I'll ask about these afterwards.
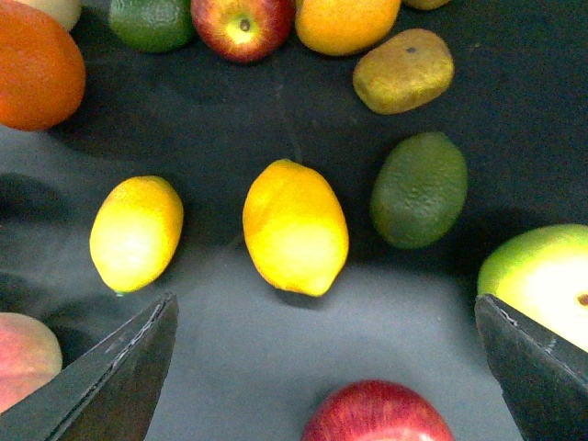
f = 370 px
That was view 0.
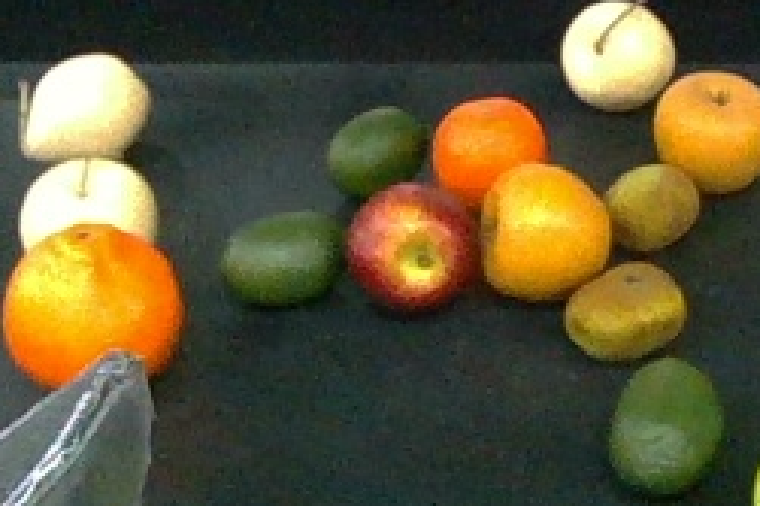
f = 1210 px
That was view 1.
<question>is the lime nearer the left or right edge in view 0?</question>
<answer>Right.</answer>
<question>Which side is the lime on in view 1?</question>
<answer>Right.</answer>
